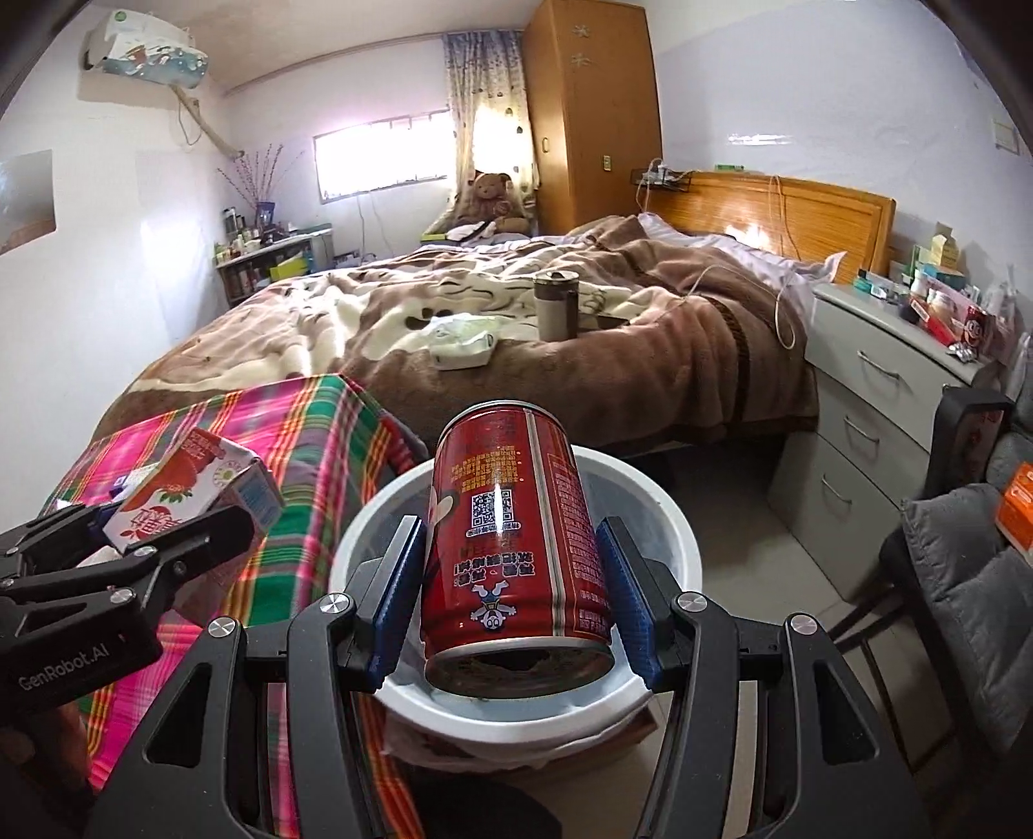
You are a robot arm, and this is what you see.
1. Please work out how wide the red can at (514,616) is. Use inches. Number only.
1.7
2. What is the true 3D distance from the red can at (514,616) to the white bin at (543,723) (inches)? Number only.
4.8
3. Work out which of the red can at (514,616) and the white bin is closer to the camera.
red can
